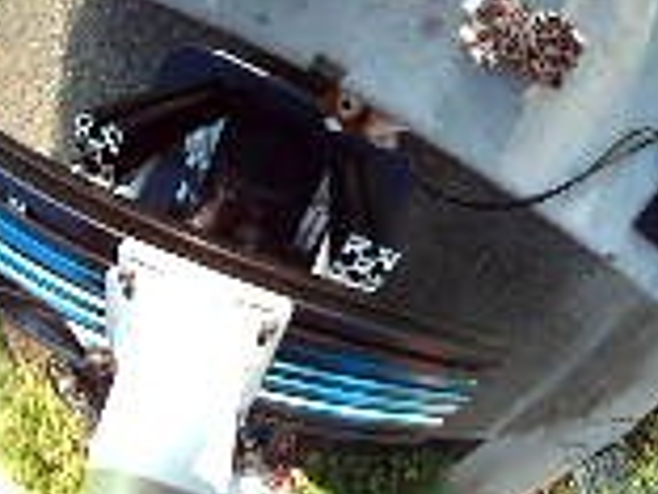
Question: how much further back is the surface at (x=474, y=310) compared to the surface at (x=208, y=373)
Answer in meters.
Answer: approx. 0.941 m

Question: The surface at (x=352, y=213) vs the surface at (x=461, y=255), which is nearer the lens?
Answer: the surface at (x=352, y=213)

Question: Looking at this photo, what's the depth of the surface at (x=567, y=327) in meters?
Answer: approx. 1.284 m

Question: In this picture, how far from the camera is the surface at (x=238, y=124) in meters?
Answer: approx. 0.535 m

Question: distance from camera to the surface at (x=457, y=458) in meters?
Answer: approx. 2.038 m

